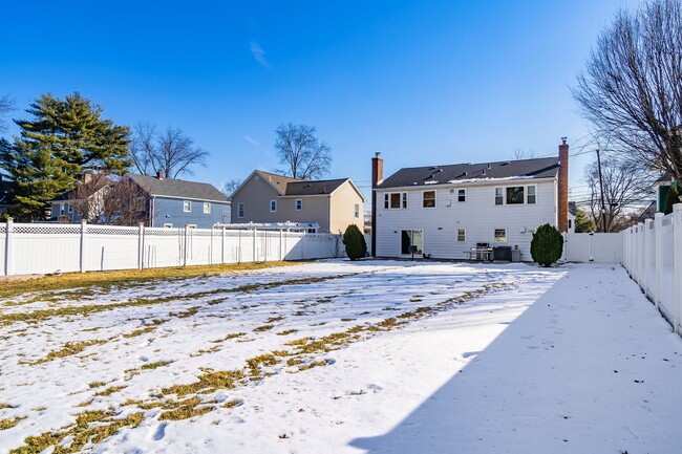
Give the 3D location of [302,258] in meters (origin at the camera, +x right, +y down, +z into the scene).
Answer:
(-2.34, 1.92, 25.33)

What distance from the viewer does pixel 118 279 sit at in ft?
43.2

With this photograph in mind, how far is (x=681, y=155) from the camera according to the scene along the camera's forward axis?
1170 cm

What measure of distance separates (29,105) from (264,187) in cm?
1949

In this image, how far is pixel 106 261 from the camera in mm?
15344

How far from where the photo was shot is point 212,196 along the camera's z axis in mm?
37688

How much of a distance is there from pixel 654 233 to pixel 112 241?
16.3 meters

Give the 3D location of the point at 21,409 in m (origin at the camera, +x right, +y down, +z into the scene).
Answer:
(-2.51, 1.43, 3.25)

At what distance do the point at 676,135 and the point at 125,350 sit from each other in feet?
46.6

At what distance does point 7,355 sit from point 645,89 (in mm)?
15235

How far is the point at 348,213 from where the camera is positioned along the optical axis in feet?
115

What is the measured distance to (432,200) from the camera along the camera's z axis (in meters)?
26.3

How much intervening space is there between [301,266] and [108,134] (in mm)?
27196

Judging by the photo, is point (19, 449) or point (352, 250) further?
point (352, 250)

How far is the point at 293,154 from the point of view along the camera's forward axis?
48719 millimetres

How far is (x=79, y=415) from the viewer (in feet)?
10.3

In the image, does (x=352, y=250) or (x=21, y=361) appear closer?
(x=21, y=361)

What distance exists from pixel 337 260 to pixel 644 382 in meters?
21.6

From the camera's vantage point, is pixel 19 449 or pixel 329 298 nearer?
pixel 19 449

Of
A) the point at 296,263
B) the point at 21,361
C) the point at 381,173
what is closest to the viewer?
the point at 21,361

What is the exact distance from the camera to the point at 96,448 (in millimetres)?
2633

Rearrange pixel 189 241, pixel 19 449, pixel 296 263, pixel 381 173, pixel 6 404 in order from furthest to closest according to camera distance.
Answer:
1. pixel 381 173
2. pixel 296 263
3. pixel 189 241
4. pixel 6 404
5. pixel 19 449

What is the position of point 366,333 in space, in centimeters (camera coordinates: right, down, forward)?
(36, 151, 583)
